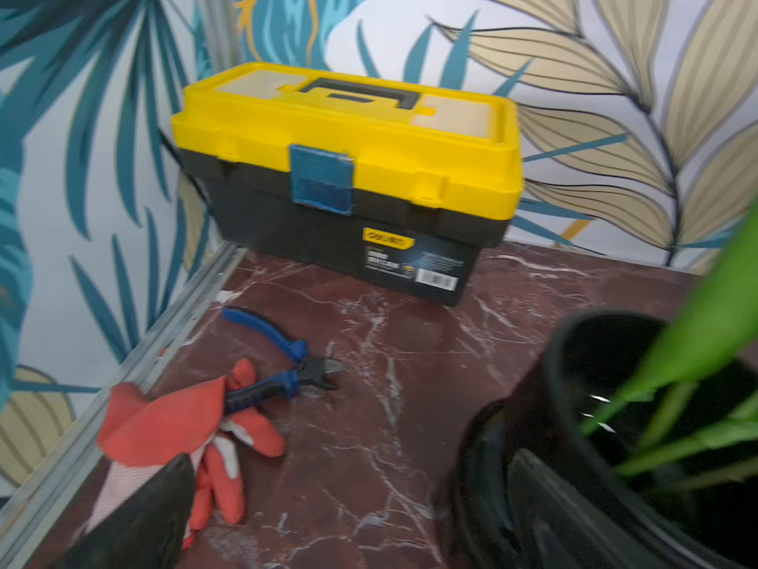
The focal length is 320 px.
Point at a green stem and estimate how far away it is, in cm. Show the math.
Pixel: (679, 394)
Edge pixels: (644, 451), (687, 381)
Span in the image = sqrt((687 - 644)^2 + (451 - 381)^2) = 82 px
Real span ≈ 3.4 cm
Depth = focal length * real span / span in the image = 320 * 3.4 / 82 = 13.3 cm
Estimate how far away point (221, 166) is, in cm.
34.5
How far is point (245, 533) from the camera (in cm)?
22.9
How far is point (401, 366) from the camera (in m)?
0.327
